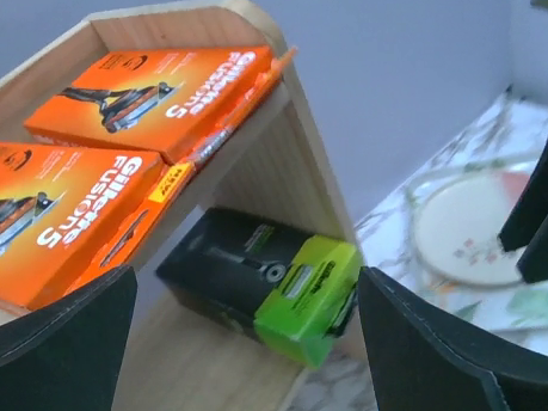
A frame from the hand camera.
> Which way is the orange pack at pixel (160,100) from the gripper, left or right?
left
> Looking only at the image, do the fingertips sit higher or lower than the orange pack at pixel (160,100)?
lower
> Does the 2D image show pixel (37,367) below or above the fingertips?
below
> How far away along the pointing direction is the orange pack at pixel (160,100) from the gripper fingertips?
0.16 meters
